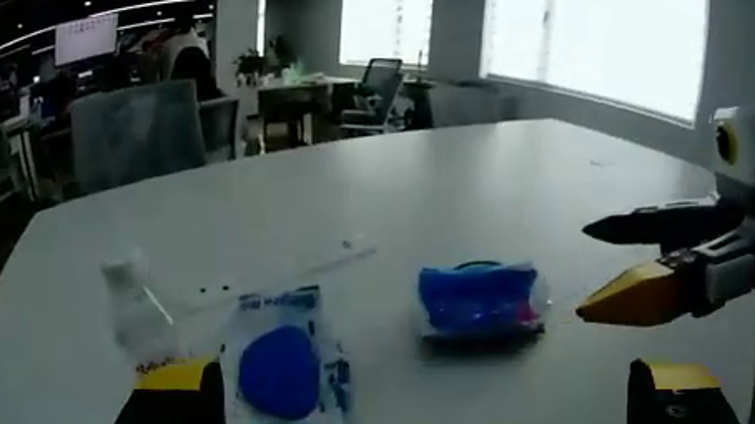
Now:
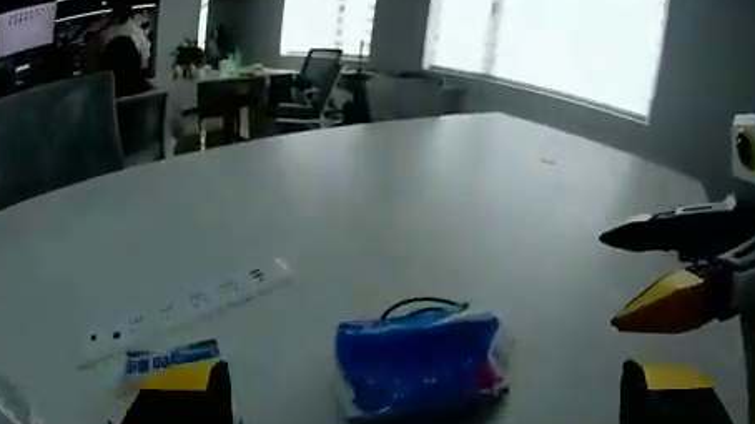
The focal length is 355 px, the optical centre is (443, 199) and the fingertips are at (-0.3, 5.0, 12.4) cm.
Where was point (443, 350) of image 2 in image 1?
[495, 290]
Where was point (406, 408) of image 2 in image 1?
[467, 331]
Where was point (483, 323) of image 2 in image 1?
[524, 272]
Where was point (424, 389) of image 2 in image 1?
[481, 318]
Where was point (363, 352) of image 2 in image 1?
[438, 288]
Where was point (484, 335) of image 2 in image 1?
[525, 281]
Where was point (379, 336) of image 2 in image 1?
[452, 276]
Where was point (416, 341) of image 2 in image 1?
[477, 282]
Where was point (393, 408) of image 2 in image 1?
[457, 330]
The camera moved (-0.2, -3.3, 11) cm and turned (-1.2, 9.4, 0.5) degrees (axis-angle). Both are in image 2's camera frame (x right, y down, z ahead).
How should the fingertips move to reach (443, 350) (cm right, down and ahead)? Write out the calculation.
Match in image 1: (495, 290)
Lens distortion: too large to triangulate
Estimated depth ≈ 27.0 cm
Right of the camera ≈ 0.0 cm
Down from the camera ≈ 12.2 cm
From the fingertips = (right, down, depth) − fingertips = (0.0, 12.2, 27.0) − (-0.3, 5.0, 12.4) = (0.3, 7.2, 14.6) cm
Would closing now pinch that exact spot? no
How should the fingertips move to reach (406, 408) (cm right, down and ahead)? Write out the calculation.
Match in image 1: (467, 331)
Lens distortion: too large to triangulate
Estimated depth ≈ 23.9 cm
Right of the camera ≈ -2.8 cm
Down from the camera ≈ 16.1 cm
From the fingertips = (right, down, depth) − fingertips = (-2.8, 16.1, 23.9) − (-0.3, 5.0, 12.4) = (-2.5, 11.1, 11.5) cm
Would closing now pinch that exact spot? no
